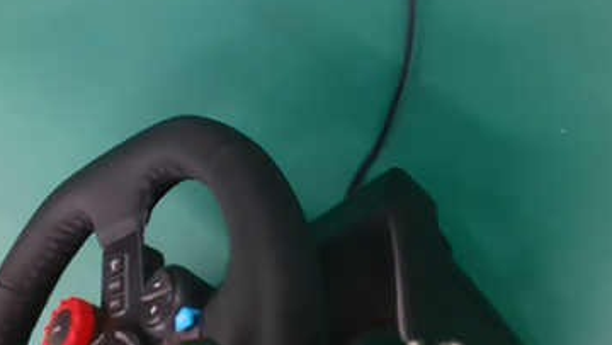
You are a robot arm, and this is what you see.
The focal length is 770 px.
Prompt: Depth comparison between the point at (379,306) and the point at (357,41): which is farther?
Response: the point at (357,41)

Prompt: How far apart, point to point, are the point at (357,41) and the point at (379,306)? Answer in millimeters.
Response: 151 millimeters

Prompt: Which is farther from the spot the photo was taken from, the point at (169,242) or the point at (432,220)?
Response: the point at (169,242)

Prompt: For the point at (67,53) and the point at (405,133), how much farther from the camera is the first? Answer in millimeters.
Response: 72 millimeters

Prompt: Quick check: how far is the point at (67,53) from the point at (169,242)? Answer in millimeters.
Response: 143 millimeters

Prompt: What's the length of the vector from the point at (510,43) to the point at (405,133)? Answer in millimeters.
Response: 76 millimeters

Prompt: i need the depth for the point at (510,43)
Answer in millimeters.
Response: 391 millimeters

